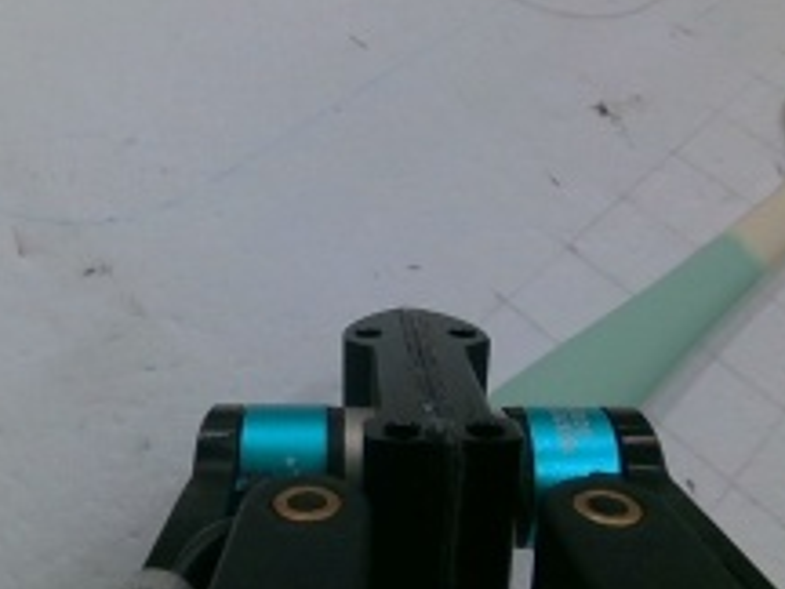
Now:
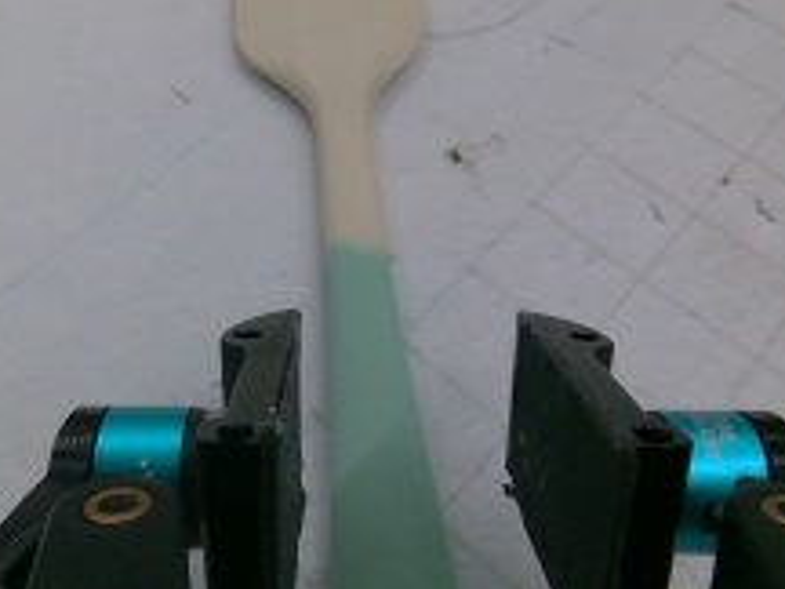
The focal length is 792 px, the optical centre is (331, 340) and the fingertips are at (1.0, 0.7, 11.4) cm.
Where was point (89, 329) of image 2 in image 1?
[295, 216]
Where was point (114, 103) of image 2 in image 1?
[300, 42]
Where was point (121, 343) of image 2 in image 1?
[325, 229]
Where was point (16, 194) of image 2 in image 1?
[219, 105]
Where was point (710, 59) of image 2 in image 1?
out of view
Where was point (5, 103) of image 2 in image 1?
[203, 33]
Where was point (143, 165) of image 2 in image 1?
[330, 93]
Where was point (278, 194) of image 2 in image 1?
[451, 126]
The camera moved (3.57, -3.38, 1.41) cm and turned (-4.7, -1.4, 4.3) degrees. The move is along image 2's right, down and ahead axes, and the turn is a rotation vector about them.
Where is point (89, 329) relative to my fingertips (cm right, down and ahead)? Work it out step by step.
Match in image 1: (295, 216)
Lens distortion: small
Corrected for the turn = (295, 216) rotated by (4.7, 1.4, -4.3) degrees = (302, 151)
Parallax in x = 302 − 89 = 213 px
Pixels from centre = 302 − 331 = -29 px
Depth = (focal length × move right − pixels from centre × move ahead) ÷ parallax = (792 × 3.57 − (-29) × 1.41) ÷ 213 = (2827.44 − (-40.89)) ÷ 213 = 2868.33 ÷ 213 = 13.5 cm
Right of the camera = (x − centre x) × depth ÷ focal length = (89 − 331) × 13.5 ÷ 792 = -4.1 cm
Down from the camera = (y − centre y) × depth ÷ focal length = (329 − 340) × 13.5 ÷ 792 = -0.2 cm
From the fingertips = (right, down, depth) − fingertips = (-4.1, -0.2, 13.5) − (1.0, 0.7, 11.4) = (-5.1, -0.9, 2.1) cm
If I closed now, would that point be between the fingertips? no
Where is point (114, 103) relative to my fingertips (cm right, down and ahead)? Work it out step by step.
Match in image 1: (300, 42)
Lens distortion: small
Corrected for the turn = (300, 42) rotated by (4.7, 1.4, -4.3) degrees = (293, -32)
Parallax in x = 293 − 114 = 179 px
Pixels from centre = 293 − 331 = -38 px
Depth = (focal length × move right − pixels from centre × move ahead) ÷ parallax = (792 × 3.57 − (-38) × 1.41) ÷ 179 = (2827.44 − (-53.58)) ÷ 179 = 2881.02 ÷ 179 = 16.1 cm
Right of the camera = (x − centre x) × depth ÷ focal length = (114 − 331) × 16.1 ÷ 792 = -4.4 cm
Down from the camera = (y − centre y) × depth ÷ focal length = (103 − 340) × 16.1 ÷ 792 = -4.8 cm
From the fingertips = (right, down, depth) − fingertips = (-4.4, -4.8, 16.1) − (1.0, 0.7, 11.4) = (-5.4, -5.5, 4.7) cm
If I closed now, would that point be between the fingertips? no
